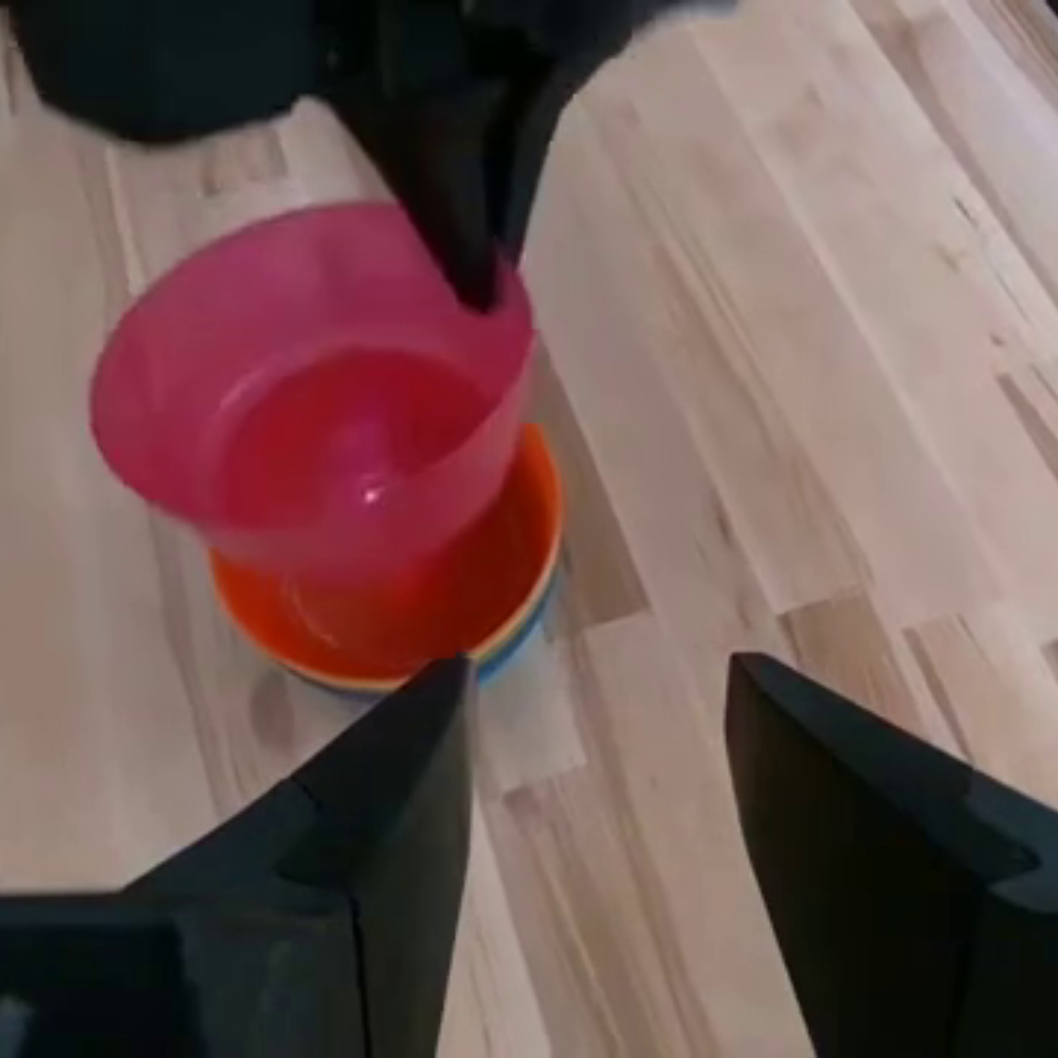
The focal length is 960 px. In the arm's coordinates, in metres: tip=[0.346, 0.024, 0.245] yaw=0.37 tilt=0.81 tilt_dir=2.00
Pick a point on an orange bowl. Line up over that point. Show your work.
Orange bowl: at (357, 633)
Where the gripper would land: (600, 894)
Offset right in the image ≈ -0.082 m
Offset up in the image ≈ 0.081 m
Image right, in the arm's axes = (cos(yaw), sin(yaw)) = (cos(0.37), sin(0.37)) = (0.932, 0.362)
Image up, in the arm's axes = (-sin(yaw), cos(yaw)) = (-0.362, 0.932)
Move = offset right × image right + offset up × image up = -0.082 × (0.932, 0.362) + 0.081 × (-0.362, 0.932) = (-0.106, 0.046) m
Target = tip + move = (0.346, 0.024) + (-0.106, 0.046) = (0.240, 0.070) m
Length of the move = √((-0.106)² + 0.046²) = 0.116 m
Lined up already (within 0.02 m)? 0.116 ≥ 0.02, so no
